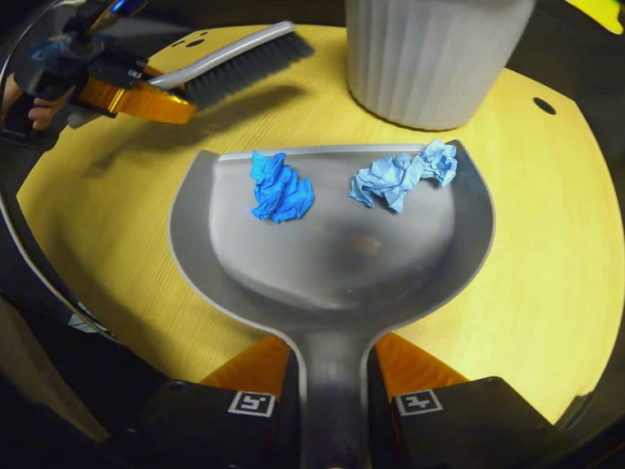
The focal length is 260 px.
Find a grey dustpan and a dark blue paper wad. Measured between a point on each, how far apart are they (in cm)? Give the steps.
Grey dustpan: pixel (335, 257), depth ≈ 17.9 cm
Dark blue paper wad: pixel (280, 189), depth ≈ 18.7 cm
Offset across the image ≈ 6.6 cm
Depth offset = 18.7 - 17.9 = 0.8 cm
Straight-line distance = sqrt(offset across the image^2 + depth offset^2) = sqrt(6.6^2 + 0.8^2) = 6.6 cm
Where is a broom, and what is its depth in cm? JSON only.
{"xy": [240, 65], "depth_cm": 18.9}
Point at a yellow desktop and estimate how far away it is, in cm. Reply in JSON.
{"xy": [540, 240], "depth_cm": 18.8}
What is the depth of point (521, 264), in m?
0.180
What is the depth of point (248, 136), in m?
0.260
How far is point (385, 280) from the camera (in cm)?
16.7
